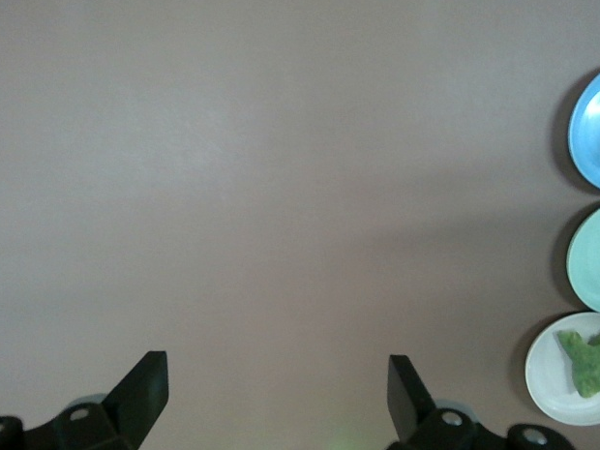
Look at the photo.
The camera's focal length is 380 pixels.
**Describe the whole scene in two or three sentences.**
A plain, light greyish surface fills most of the view, with the two black fingers of a gripper reaching in from the bottom edge. Along the right side are three round dishes, one blue, one mint green and one white, partly cut off by the frame. The white one holds a lumpy green object.

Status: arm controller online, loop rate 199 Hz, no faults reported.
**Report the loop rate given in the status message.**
199 Hz

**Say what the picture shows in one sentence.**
A black gripper is over a mostly bare, light greyish surface with blue, mint green and white dishes along the right edge, the white one holding a green item.

**What's the camera's distance to the spot at pixel 526,83?**
approx. 561 millimetres

**So how far away from us is the point at pixel 587,366 in this picture?**
approx. 599 millimetres

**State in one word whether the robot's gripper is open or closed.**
Open

